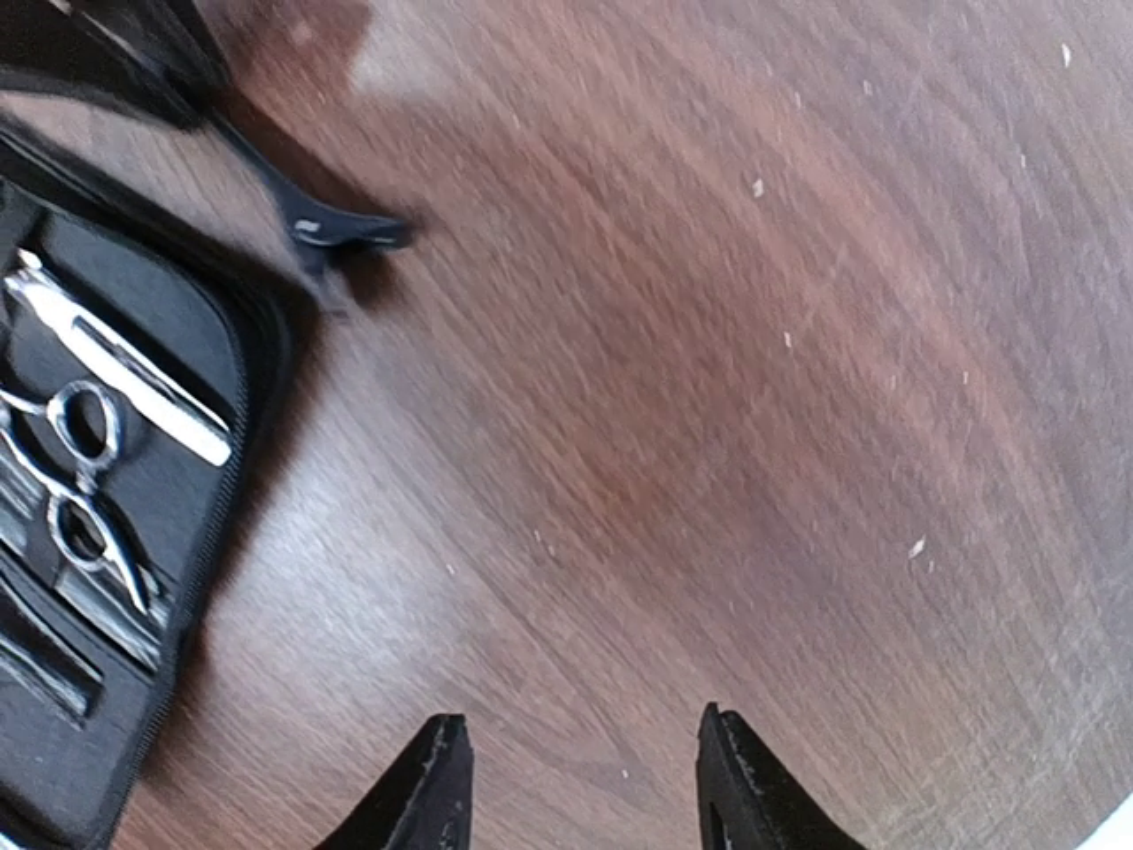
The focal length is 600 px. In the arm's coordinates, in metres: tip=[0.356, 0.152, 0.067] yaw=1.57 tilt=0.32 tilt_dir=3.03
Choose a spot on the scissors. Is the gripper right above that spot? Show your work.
Scissors: pixel (77, 494)
Going straight down, the gripper lands at: (576, 615)
Error right in the picture ≈ -0.139 m
Error up in the picture ≈ 0.034 m
Picture right, in the arm's axes = (cos(yaw), sin(yaw)) = (cos(1.57), sin(1.57)) = (0.001, 1.000)
Picture up, in the arm's axes = (-sin(yaw), cos(yaw)) = (-1.000, 0.001)
Move = error right * picture right + error up * picture up = -0.139 * (0.001, 1.000) + 0.034 * (-1.000, 0.001) = (-0.034, -0.139) m
New position = tip + move = (0.356, 0.152) + (-0.034, -0.139) = (0.322, 0.013) m
Distance to move = sqrt((-0.034)^2 + (-0.139)^2) = 0.143 m
Lined up (within 0.02 m)? 0.143 >= 0.02, so no
